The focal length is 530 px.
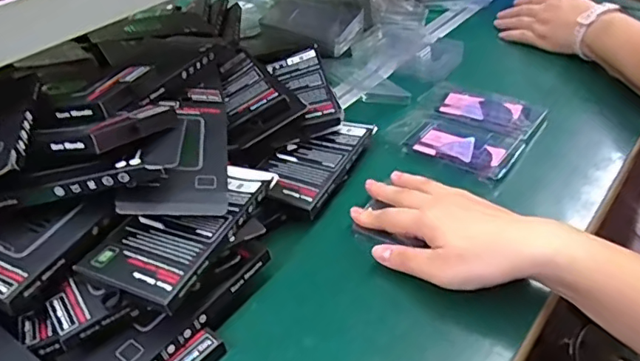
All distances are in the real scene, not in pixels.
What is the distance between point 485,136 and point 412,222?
17.9 centimetres

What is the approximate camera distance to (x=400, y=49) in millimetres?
693

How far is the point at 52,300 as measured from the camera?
341 mm

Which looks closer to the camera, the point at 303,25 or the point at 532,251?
the point at 532,251

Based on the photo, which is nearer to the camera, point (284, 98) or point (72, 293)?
point (72, 293)

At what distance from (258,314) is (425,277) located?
0.417 ft

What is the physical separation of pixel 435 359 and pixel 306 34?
477mm

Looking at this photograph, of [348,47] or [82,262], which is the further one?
[348,47]

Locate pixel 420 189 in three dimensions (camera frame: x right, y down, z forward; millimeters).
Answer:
(86, 8, 450)

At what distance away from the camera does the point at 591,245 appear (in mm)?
350

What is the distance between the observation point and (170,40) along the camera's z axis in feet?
1.945

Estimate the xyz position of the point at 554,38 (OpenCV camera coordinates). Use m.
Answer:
(0.298, -0.180, 0.666)

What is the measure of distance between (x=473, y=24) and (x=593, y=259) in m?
0.567

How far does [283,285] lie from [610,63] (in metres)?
0.463

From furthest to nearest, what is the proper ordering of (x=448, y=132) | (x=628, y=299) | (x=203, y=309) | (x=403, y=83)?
(x=403, y=83) > (x=448, y=132) > (x=203, y=309) > (x=628, y=299)

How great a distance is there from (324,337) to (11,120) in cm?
26.5

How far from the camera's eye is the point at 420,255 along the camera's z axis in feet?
1.280

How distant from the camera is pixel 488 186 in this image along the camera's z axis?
1.593 ft

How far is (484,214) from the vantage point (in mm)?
388

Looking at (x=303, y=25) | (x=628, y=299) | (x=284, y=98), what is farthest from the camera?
(x=303, y=25)

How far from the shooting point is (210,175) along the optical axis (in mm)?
391

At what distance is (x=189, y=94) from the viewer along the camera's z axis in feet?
1.622

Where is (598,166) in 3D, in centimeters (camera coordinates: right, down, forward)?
(26.4, -1.4, 49.8)
